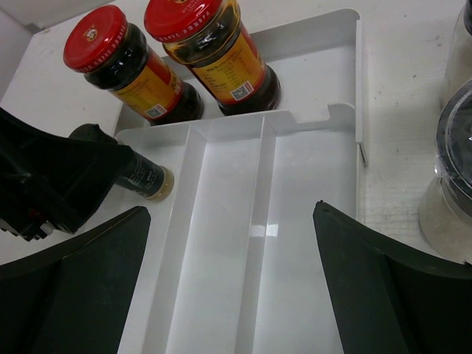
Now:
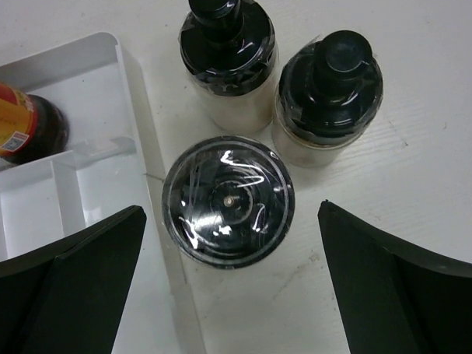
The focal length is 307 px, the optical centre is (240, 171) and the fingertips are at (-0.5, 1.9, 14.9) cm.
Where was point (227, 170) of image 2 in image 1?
out of view
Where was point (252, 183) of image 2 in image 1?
out of view
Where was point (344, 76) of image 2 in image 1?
out of view
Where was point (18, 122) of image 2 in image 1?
[252, 73]
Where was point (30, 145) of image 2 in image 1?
[249, 101]
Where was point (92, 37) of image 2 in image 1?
[335, 14]
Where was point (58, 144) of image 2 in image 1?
[269, 108]
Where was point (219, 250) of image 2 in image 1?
out of view
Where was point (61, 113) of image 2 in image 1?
[279, 84]
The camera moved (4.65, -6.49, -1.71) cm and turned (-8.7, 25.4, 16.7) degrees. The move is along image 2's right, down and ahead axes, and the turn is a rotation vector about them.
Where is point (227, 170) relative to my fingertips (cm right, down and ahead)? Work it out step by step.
Match in image 1: out of view, so can't triangulate
Depth ≈ 14.4 cm
Right of the camera = (x − centre x) × depth ÷ focal length = (227 − 240) × 14.4 ÷ 307 = -0.6 cm
Down from the camera = (y − centre y) × depth ÷ focal length = (170 − 171) × 14.4 ÷ 307 = 0.0 cm
From the fingertips = (right, down, depth) − fingertips = (-0.6, 0.0, 14.4) − (-0.5, 1.9, 14.9) = (-0.1, -1.9, -0.5) cm
Would the fingertips close on that exact spot? maybe
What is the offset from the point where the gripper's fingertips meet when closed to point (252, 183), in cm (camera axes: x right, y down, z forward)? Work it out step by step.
Match in image 1: out of view, so can't triangulate
Depth ≈ 14.3 cm
Right of the camera = (x − centre x) × depth ÷ focal length = (252 − 240) × 14.3 ÷ 307 = 0.6 cm
Down from the camera = (y − centre y) × depth ÷ focal length = (183 − 171) × 14.3 ÷ 307 = 0.6 cm
From the fingertips = (right, down, depth) − fingertips = (0.6, 0.6, 14.3) − (-0.5, 1.9, 14.9) = (1.1, -1.3, -0.6) cm
Would the fingertips close on that exact spot? maybe
